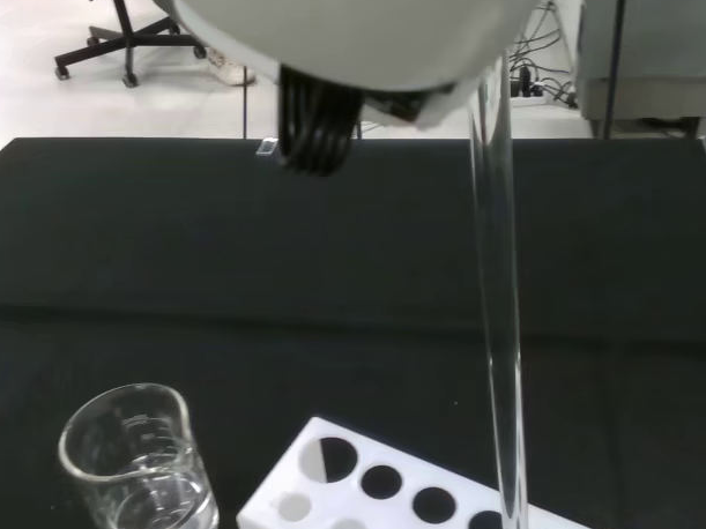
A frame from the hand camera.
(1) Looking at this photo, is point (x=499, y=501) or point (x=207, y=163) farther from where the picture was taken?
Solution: Point (x=207, y=163)
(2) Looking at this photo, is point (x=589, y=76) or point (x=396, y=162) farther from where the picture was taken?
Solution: Point (x=589, y=76)
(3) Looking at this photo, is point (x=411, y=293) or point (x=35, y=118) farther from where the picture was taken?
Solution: Point (x=35, y=118)
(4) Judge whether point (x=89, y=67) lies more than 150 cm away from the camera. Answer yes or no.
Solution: Yes
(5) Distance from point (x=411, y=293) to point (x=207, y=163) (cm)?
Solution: Approx. 34.6 cm
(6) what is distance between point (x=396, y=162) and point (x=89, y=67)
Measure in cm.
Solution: Approx. 274.7 cm
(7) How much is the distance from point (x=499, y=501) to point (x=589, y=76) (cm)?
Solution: Approx. 204.6 cm
